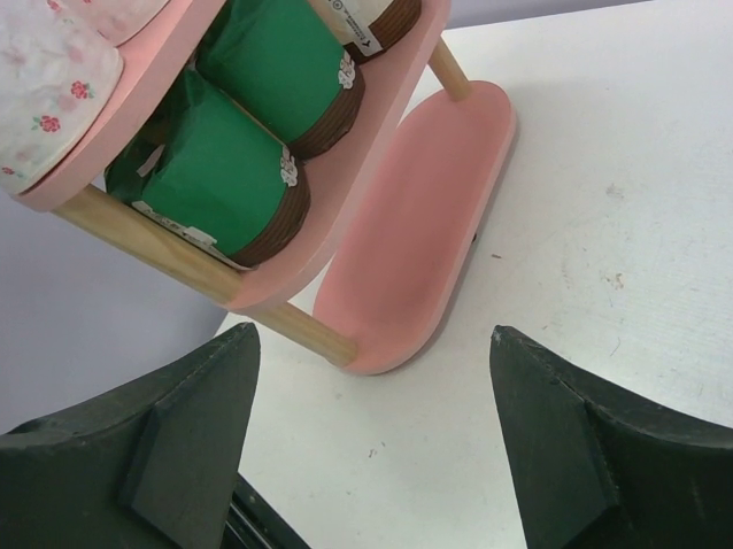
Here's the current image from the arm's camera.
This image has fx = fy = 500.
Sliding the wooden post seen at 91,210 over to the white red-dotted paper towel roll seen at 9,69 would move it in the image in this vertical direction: up.
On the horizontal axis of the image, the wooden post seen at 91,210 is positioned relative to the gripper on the left.
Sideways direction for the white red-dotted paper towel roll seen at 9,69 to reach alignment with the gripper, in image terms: right.
